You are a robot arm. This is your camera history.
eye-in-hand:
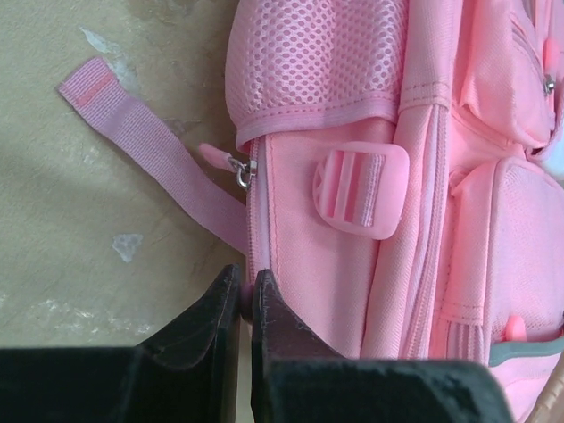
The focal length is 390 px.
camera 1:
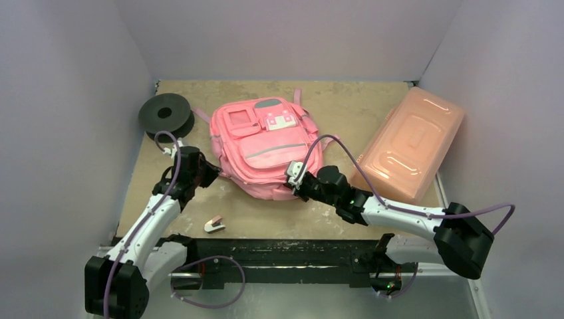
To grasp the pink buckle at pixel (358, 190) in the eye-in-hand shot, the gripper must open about 4 centimeters.
